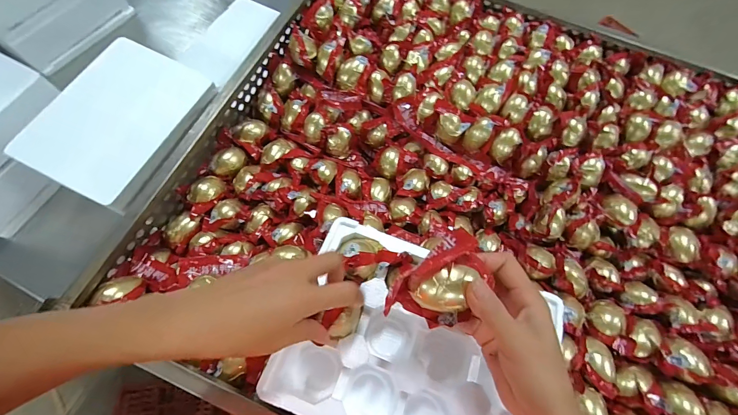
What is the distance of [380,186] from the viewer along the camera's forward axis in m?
0.576

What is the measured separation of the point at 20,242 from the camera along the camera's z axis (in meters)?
0.671

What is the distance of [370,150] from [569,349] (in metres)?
0.448

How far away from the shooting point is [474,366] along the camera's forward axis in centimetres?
34.4

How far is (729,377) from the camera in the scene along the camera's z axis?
1.429ft

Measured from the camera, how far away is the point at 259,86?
24.55 inches

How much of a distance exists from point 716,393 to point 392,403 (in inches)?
17.56

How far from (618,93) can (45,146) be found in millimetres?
1005

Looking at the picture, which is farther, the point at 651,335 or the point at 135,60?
the point at 135,60

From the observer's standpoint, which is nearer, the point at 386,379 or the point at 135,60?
the point at 386,379

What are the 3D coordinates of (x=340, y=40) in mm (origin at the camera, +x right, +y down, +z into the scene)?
(-52, -304, 612)

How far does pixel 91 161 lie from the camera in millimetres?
615

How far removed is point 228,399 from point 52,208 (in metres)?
0.617

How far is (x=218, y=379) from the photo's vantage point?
15.60 inches

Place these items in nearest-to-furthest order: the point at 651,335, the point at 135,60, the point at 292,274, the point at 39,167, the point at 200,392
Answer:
the point at 292,274 < the point at 200,392 < the point at 651,335 < the point at 39,167 < the point at 135,60

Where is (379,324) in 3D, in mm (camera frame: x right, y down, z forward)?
(13, 138, 397)

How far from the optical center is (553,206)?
0.513 metres

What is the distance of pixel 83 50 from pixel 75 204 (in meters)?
0.428

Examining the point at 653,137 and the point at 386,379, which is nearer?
the point at 386,379

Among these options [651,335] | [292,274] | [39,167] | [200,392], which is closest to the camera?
[292,274]

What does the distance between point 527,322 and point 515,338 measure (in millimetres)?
21

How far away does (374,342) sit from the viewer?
389mm

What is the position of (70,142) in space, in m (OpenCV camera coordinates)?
(-0.521, -0.114, 0.585)
